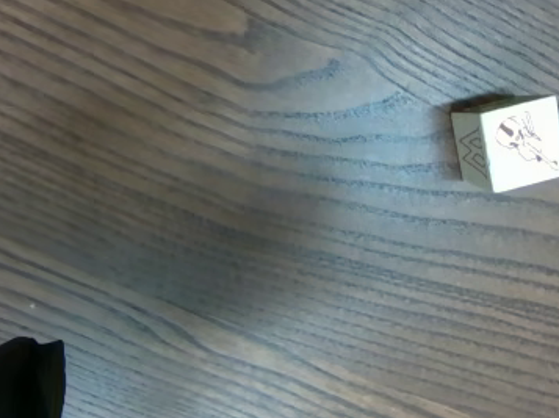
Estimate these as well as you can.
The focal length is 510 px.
Find the gripper displacement, left-right and up-down in the camera view, that aligns it with the whitish picture cube @ (508, 132).
A) right 3.1in, up 0.3in
B) left 3.1in, up 0.3in
Answer:
A) right 3.1in, up 0.3in
